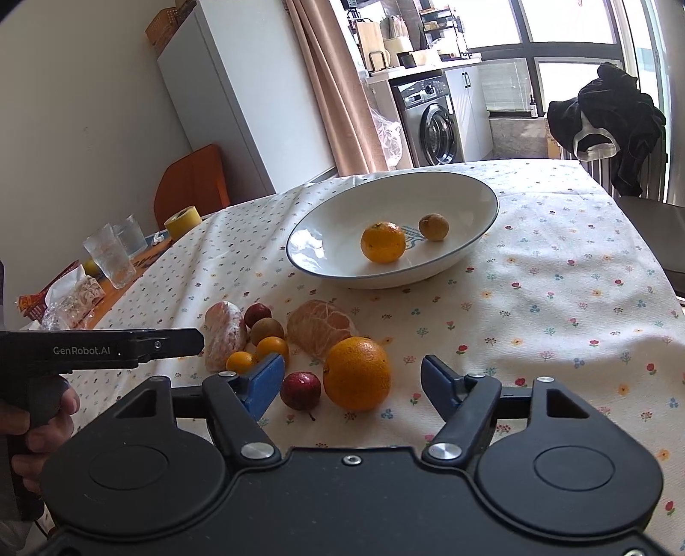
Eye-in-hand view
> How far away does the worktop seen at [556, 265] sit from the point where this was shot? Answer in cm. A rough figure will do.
22 cm
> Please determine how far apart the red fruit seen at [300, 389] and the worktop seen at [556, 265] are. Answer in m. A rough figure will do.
0.22 m
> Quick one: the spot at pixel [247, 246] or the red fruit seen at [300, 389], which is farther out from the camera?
the spot at pixel [247, 246]
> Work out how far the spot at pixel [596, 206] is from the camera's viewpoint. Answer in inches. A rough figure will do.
10 in
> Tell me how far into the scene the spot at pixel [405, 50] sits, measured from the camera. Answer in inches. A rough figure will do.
68 in
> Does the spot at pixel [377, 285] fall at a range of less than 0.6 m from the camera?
yes
